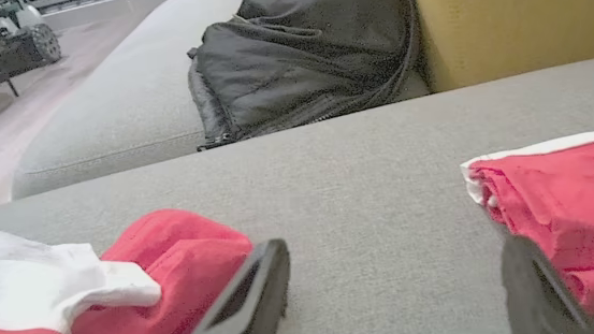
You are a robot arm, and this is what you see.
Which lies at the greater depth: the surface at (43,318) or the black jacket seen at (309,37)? The black jacket seen at (309,37) is the more distant one.
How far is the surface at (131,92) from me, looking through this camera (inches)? Its depth is about 30.8 inches.
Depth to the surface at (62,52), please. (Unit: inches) Somewhere near 123.9 inches.
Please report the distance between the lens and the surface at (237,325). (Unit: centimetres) Roughly 8.8 centimetres.
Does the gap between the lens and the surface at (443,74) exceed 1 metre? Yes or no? no
